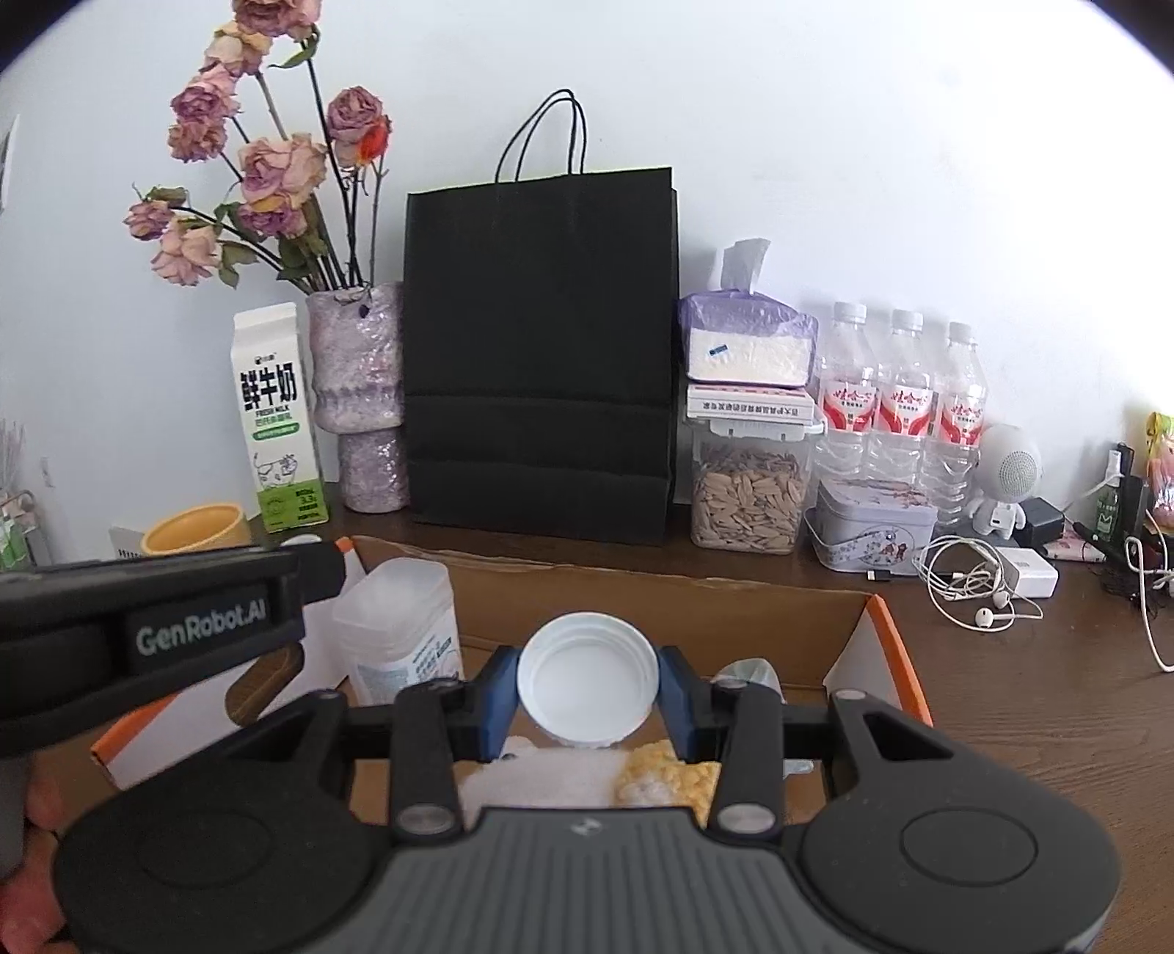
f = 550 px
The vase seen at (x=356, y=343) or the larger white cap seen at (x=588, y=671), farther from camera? I'd go with the vase.
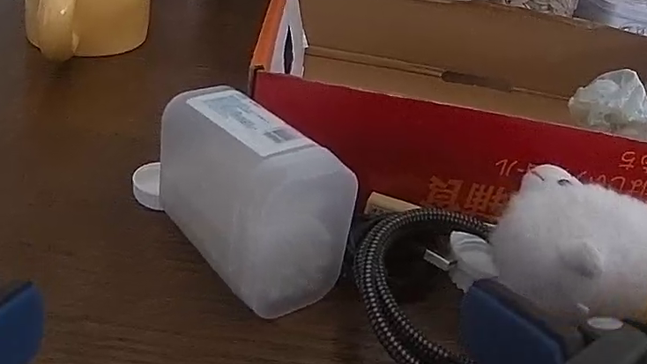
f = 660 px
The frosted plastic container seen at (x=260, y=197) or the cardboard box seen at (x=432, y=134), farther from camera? I'd go with the cardboard box.
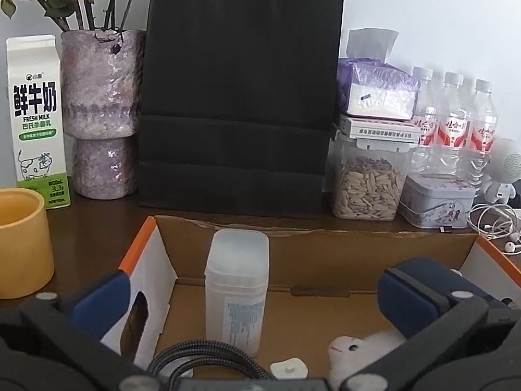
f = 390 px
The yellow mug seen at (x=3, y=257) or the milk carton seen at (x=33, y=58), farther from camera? I'd go with the milk carton.
